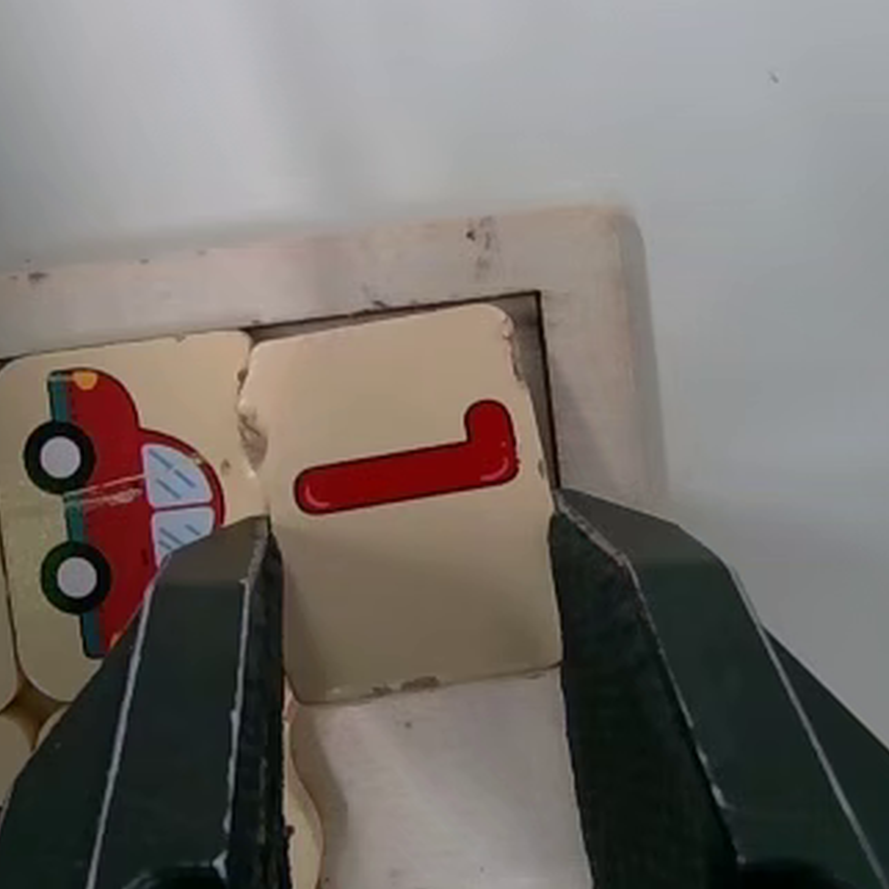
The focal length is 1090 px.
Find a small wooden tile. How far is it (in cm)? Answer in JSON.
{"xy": [117, 445], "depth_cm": 11.0}
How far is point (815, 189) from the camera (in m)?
0.107
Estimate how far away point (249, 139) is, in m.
0.110
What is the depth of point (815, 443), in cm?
10.9
